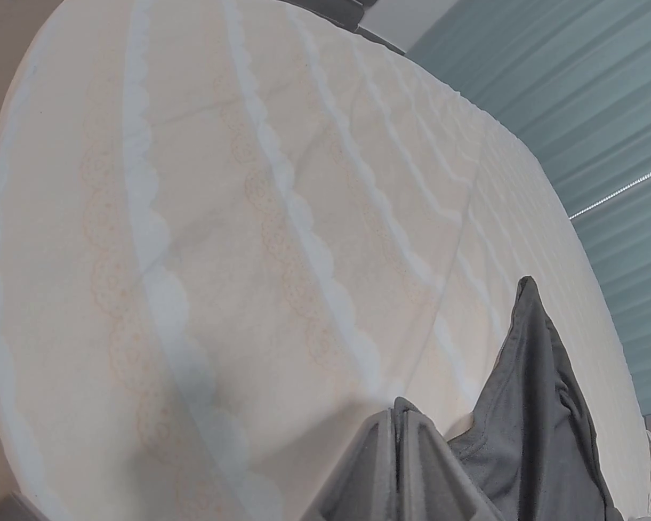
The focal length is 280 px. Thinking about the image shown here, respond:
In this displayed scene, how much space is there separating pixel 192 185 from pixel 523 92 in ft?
5.972

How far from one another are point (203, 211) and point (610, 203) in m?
1.671

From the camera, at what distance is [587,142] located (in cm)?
94.6

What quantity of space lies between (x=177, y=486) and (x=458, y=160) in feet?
1.284

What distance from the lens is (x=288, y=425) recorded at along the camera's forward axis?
10.7cm

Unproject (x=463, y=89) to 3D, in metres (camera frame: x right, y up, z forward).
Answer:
(0.828, 1.131, 1.473)

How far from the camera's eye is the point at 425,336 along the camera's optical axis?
16.0 cm

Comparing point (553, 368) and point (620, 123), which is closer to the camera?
point (553, 368)

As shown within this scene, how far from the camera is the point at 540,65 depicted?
1055 mm

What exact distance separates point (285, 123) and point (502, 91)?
1.770 meters

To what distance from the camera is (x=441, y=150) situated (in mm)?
300

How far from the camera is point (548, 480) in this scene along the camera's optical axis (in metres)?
0.142

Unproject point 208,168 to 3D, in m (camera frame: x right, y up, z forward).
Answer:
(-0.062, 0.048, 0.141)

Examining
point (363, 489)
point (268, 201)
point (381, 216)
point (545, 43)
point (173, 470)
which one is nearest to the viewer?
point (363, 489)

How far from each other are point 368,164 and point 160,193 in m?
0.149

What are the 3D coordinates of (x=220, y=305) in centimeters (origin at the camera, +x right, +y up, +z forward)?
(-4.5, -1.8, 11.7)

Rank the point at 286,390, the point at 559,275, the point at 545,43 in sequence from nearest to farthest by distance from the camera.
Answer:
the point at 286,390 → the point at 559,275 → the point at 545,43

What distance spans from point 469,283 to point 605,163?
151.6 centimetres

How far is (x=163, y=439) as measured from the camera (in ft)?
0.280

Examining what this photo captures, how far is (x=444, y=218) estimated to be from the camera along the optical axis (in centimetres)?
23.4

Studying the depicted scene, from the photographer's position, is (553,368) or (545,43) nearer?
(553,368)

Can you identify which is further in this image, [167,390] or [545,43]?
[545,43]

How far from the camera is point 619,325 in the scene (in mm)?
902
